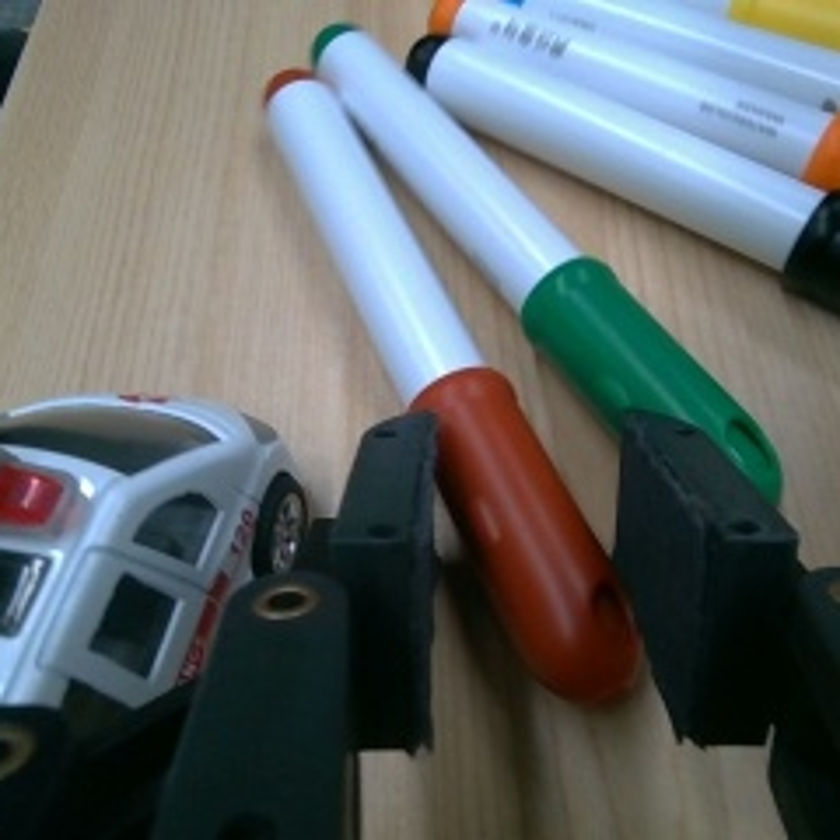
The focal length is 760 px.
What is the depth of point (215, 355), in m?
0.14
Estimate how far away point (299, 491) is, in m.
0.11
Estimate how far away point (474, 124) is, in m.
0.15
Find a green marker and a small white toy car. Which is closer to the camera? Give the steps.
Green marker: at (617, 355), depth: about 9.7 cm
Small white toy car: at (47, 554), depth: about 7.4 cm
Compare the depths: 7.4 < 9.7
Closer to the camera: small white toy car
